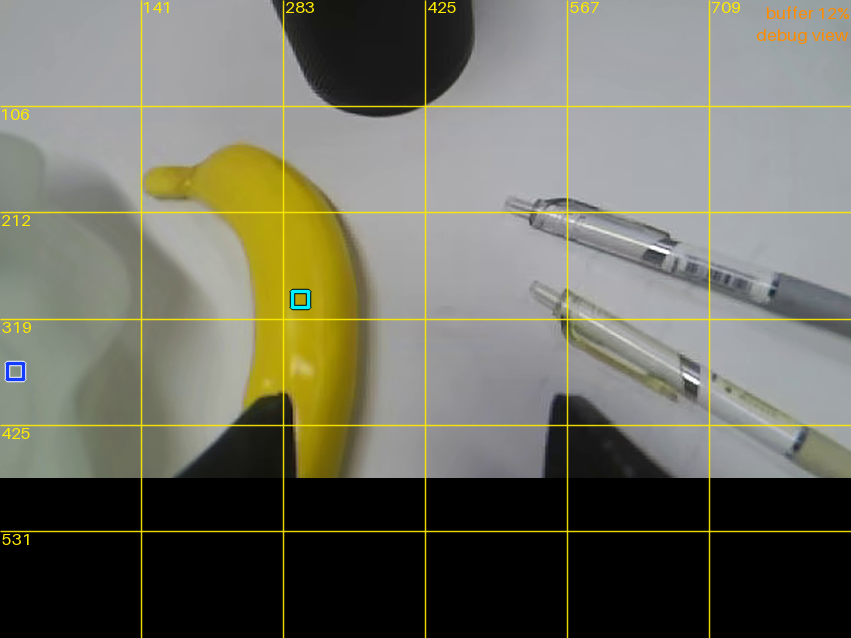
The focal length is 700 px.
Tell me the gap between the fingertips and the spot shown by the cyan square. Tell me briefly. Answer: Around 4.8 inches, I'd say.
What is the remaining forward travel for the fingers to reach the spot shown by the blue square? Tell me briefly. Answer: 5.3 inches or so.
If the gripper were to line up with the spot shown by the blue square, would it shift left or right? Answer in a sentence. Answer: For the spot shown by the blue square, it's left.
